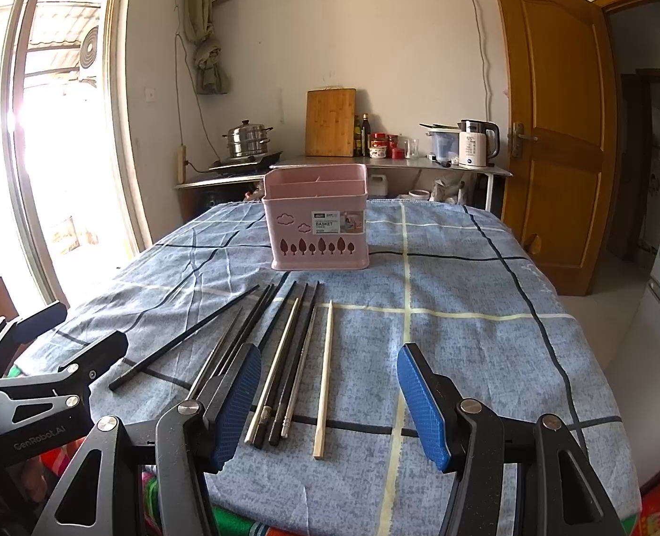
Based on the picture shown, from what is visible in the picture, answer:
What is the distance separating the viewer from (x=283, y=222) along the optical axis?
406mm

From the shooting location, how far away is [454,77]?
1.354m

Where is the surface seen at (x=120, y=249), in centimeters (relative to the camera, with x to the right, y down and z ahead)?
(-135.4, -12.9, 153.5)

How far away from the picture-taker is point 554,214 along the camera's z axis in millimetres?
1250

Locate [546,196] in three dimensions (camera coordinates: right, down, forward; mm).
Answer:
(1165, -394, 1224)

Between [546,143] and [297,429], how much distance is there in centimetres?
165.0

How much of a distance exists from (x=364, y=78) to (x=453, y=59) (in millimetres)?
574

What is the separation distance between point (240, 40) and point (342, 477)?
2.247m

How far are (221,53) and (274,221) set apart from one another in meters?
1.958

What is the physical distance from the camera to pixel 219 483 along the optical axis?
0.496 ft

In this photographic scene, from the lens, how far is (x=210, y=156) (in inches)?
70.69

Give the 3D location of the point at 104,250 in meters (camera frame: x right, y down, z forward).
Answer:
(-2.369, -0.208, 2.395)

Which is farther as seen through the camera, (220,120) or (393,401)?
(220,120)

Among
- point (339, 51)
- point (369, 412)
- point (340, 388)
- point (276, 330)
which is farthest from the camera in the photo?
point (339, 51)

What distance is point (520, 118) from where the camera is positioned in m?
1.088

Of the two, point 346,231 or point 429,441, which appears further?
point 346,231

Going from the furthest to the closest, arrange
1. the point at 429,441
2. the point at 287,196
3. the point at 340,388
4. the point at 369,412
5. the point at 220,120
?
the point at 220,120
the point at 287,196
the point at 340,388
the point at 369,412
the point at 429,441

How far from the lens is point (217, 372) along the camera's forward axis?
25.0 cm

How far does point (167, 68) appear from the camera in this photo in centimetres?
123.0

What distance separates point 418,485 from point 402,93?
183.0 cm

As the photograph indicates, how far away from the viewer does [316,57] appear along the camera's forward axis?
148.7 cm

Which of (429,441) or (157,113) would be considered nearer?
(429,441)

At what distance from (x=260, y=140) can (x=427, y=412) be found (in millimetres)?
1720
